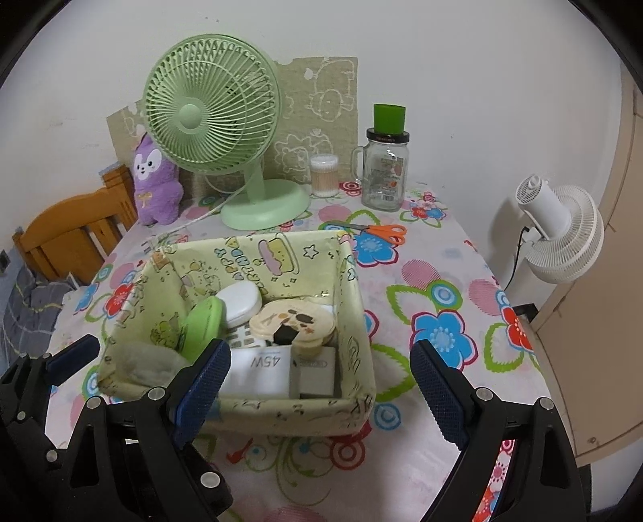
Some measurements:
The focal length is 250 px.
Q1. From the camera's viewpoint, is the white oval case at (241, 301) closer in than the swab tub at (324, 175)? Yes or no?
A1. yes

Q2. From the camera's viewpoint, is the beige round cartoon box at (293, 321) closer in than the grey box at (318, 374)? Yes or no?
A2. no

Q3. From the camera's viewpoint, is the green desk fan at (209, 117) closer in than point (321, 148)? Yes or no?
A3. yes

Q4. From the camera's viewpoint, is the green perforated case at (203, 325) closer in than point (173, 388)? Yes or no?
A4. no

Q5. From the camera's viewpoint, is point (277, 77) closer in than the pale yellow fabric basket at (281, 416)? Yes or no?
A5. no

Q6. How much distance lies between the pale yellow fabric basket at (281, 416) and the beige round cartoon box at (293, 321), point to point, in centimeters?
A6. 11.8 centimeters

